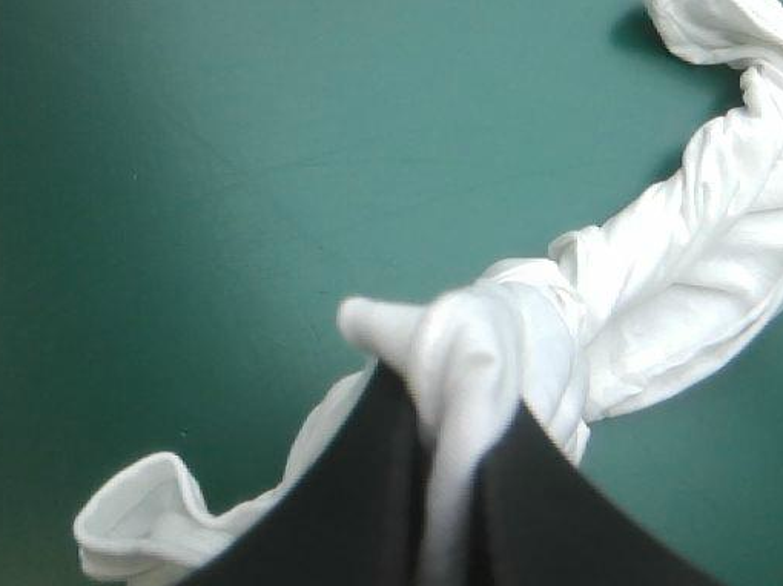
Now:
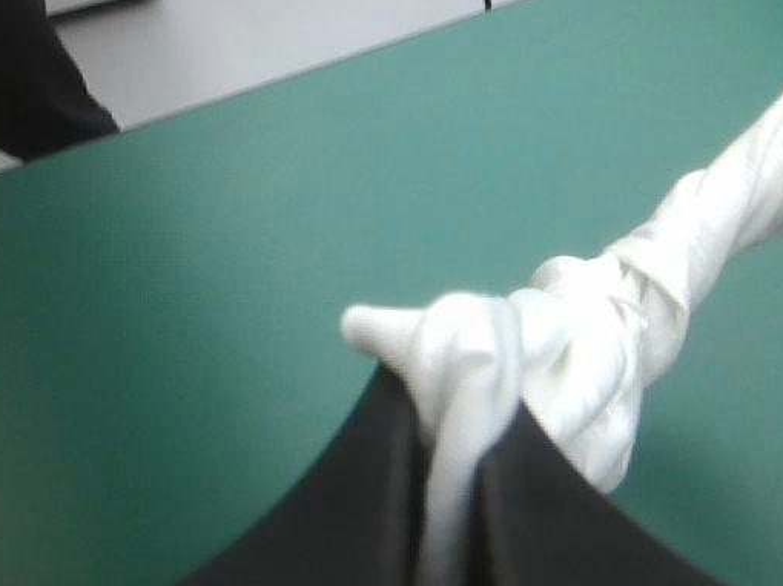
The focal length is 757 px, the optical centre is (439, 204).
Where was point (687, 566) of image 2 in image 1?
on the gripper
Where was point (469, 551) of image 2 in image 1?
on the gripper
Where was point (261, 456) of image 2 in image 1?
[165, 231]
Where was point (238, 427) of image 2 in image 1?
[132, 191]
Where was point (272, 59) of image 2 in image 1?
out of view
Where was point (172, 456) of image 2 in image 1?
[40, 224]
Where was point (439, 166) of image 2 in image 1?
out of view
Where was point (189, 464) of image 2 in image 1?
[65, 235]
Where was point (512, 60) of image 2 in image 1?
out of view
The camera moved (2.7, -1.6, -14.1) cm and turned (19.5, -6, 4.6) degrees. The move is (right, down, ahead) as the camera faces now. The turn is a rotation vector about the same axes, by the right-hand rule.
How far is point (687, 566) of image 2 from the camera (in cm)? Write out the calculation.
Match in image 1: it moves with the camera, so can't triangulate
Depth by eye ≈ 6.5 cm
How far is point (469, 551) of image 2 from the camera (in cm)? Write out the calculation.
Match in image 1: it moves with the camera, so can't triangulate
Depth by eye ≈ 9.2 cm
